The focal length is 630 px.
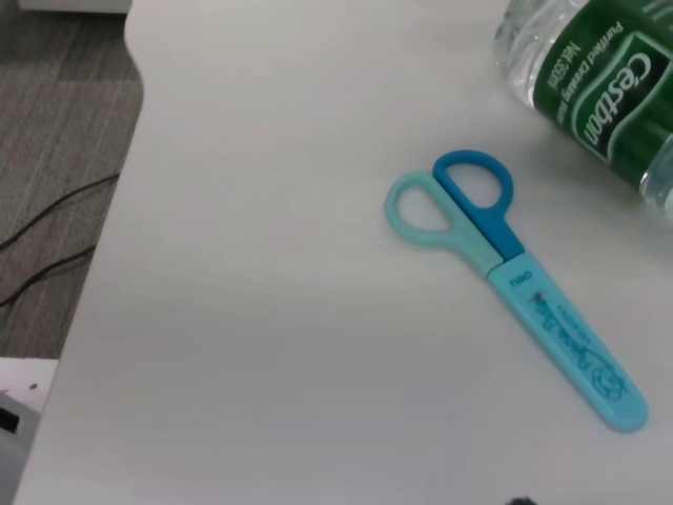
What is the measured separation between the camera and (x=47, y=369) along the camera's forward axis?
825 mm

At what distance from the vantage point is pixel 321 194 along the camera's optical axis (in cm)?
26.7

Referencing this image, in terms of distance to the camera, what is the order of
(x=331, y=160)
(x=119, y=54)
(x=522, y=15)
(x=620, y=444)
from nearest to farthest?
(x=620, y=444) < (x=522, y=15) < (x=331, y=160) < (x=119, y=54)

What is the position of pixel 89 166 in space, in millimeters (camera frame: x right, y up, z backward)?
(-514, 177, -1303)

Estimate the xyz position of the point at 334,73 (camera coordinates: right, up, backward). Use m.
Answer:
(-0.004, 0.085, -0.301)

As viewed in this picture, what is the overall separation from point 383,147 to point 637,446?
0.150 meters

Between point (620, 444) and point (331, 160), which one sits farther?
point (331, 160)

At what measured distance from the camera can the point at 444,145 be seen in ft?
0.893

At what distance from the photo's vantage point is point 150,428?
225mm

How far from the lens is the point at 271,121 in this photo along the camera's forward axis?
0.291 meters

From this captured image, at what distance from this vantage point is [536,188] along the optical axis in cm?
25.6

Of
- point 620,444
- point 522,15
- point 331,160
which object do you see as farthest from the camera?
point 331,160

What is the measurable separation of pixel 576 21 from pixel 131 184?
0.190 m

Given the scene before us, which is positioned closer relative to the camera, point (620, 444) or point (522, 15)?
point (620, 444)

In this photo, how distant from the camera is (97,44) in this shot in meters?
1.485

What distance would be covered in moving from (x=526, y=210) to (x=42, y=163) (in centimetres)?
128.5

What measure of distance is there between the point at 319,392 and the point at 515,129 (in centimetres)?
13.9

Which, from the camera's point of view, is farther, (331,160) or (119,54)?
(119,54)

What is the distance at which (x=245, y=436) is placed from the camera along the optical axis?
22.0 cm

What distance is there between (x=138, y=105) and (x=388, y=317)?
1.267m

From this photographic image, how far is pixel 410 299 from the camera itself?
0.238 m

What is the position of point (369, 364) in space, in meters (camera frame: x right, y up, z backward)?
(0.009, -0.040, -0.227)

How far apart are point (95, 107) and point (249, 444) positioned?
1.325m
